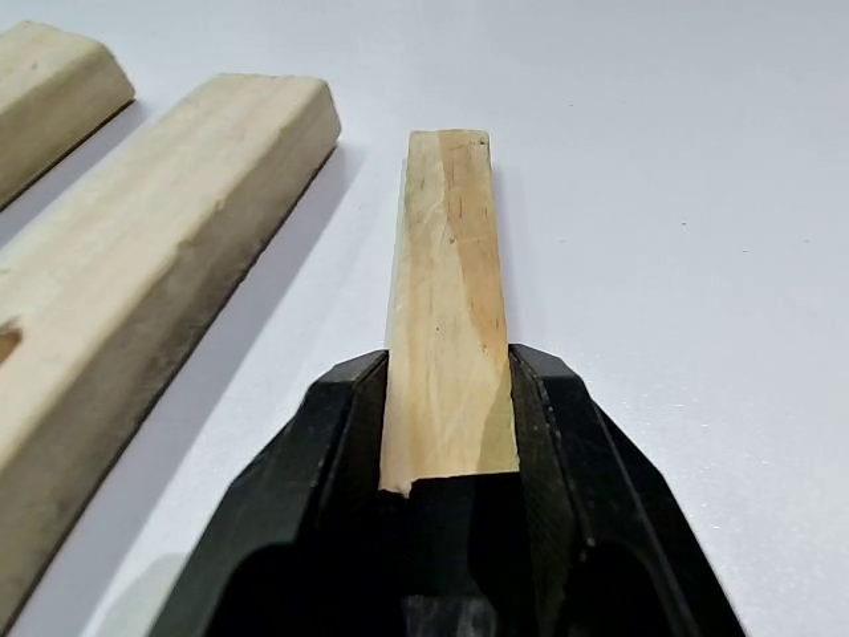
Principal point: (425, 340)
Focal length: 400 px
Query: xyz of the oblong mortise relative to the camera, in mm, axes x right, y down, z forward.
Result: (-89, -2, 83)
